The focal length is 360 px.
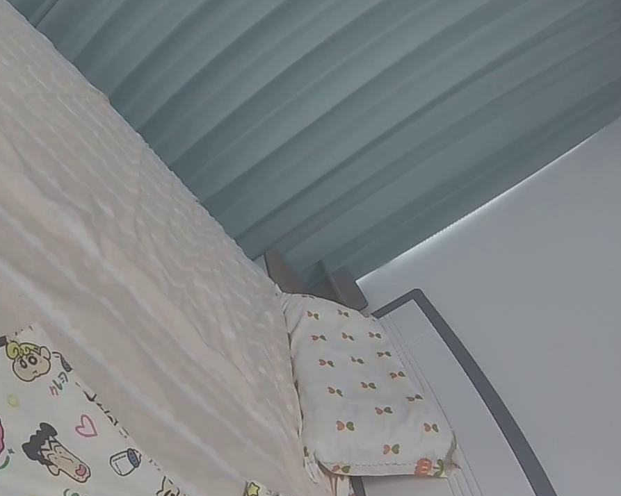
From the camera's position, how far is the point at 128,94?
1.23 meters

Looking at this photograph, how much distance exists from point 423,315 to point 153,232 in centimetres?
99.0

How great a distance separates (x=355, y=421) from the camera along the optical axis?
777mm

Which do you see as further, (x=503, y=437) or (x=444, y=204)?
(x=444, y=204)

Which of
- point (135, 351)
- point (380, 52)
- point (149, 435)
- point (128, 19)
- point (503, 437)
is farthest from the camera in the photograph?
point (380, 52)

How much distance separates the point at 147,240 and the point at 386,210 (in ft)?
4.00

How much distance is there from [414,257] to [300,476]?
121.9cm

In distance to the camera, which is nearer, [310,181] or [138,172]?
[138,172]

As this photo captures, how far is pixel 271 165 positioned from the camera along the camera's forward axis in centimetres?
146.5

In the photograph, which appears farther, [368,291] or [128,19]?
[368,291]

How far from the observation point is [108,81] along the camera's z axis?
1.20 meters

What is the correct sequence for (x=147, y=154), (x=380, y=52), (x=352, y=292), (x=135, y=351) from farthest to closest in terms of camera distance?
1. (x=352, y=292)
2. (x=380, y=52)
3. (x=147, y=154)
4. (x=135, y=351)

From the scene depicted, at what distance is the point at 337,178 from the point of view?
1556 millimetres

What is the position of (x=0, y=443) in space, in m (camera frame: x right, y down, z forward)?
(-0.217, 0.132, 0.166)

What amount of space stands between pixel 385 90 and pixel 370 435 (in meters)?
1.23

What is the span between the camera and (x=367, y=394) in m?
0.89

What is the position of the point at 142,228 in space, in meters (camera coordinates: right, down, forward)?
(-0.305, -0.048, 0.631)

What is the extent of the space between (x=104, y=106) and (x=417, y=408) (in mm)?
1153

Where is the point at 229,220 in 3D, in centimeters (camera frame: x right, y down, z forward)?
(-33.3, -12.1, 152.0)

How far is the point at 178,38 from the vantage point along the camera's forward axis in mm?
1204

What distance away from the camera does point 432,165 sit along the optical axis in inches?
63.30

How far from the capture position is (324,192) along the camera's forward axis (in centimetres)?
157.3

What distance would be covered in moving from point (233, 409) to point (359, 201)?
1.22 m
